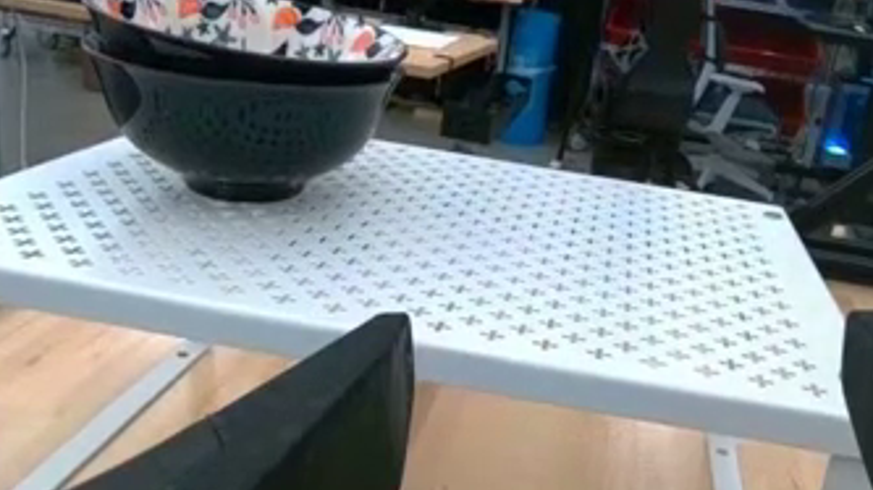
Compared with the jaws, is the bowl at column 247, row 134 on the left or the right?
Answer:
Left
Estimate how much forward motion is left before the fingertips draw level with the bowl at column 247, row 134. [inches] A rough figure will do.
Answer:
8 in
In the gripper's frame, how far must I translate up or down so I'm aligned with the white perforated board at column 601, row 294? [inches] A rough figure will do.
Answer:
Down: 3 in
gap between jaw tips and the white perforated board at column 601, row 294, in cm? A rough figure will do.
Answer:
18 cm
